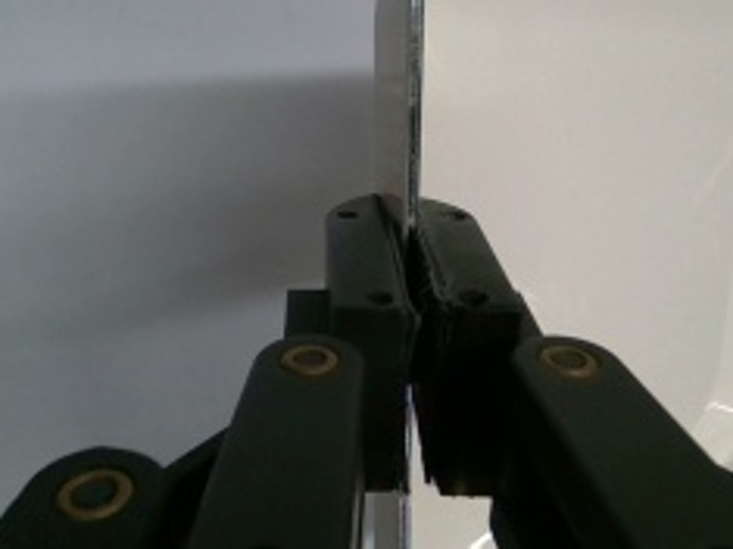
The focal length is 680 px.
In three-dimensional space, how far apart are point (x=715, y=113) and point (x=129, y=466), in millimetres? 164 mm.
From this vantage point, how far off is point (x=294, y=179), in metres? 0.202 m.
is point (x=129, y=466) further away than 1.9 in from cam Yes.
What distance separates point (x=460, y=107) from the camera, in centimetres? 14.2 cm.
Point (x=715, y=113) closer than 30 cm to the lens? Yes.
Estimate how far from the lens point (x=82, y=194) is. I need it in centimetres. 17.0 cm.
